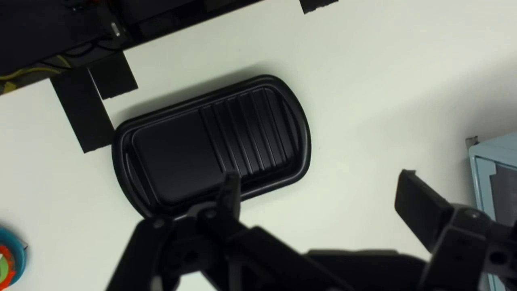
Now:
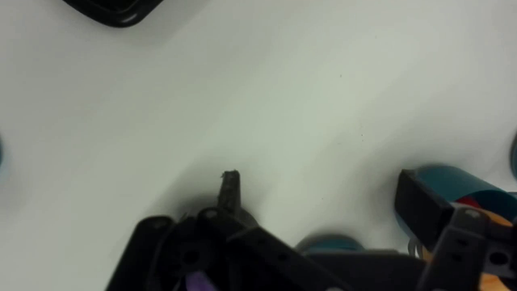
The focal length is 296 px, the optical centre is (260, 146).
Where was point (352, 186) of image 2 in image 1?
out of view
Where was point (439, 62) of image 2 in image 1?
out of view
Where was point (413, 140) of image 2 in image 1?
out of view
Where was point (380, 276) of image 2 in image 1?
on the gripper
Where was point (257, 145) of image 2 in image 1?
out of view
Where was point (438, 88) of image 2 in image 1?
out of view
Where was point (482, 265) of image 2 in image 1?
on the gripper
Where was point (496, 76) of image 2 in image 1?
out of view
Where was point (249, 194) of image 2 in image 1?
out of view
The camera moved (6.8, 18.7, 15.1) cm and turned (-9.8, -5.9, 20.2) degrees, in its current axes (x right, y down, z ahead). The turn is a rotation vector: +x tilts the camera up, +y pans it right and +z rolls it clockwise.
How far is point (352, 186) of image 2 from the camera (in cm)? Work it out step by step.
In image 1: out of view, so can't triangulate
Depth ≈ 38.6 cm
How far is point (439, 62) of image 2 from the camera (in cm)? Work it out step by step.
In image 1: out of view, so can't triangulate
Depth ≈ 34.1 cm
